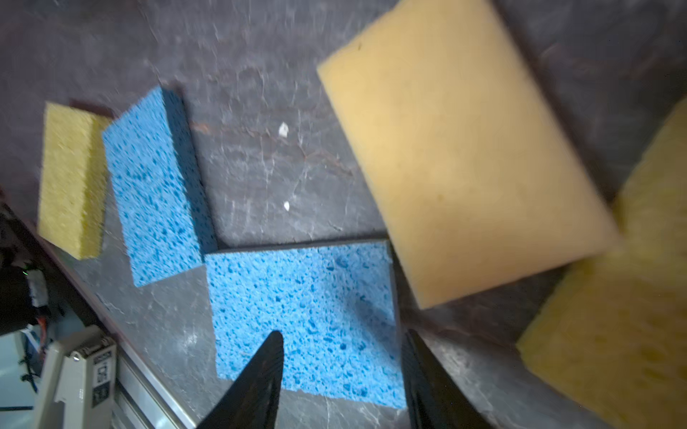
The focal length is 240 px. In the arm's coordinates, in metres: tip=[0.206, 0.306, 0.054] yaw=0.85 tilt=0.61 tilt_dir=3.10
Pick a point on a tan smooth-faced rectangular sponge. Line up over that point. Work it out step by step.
Tan smooth-faced rectangular sponge: at (464, 148)
Where the gripper would land: (359, 315)
Error right in the picture ≈ 0.046 m
Error up in the picture ≈ 0.071 m
Picture right, in the arm's axes = (cos(yaw), sin(yaw)) = (cos(0.85), sin(0.85)) = (0.660, 0.751)
Picture up, in the arm's axes = (-sin(yaw), cos(yaw)) = (-0.751, 0.660)
Move = error right × picture right + error up × picture up = 0.046 × (0.660, 0.751) + 0.071 × (-0.751, 0.660) = (-0.023, 0.081) m
New position = tip + move = (0.206, 0.306) + (-0.023, 0.081) = (0.183, 0.387) m
Distance to move = √((-0.023)² + 0.081²) = 0.084 m
Lined up to begin with (within 0.02 m)? 0.084 ≥ 0.02, so no
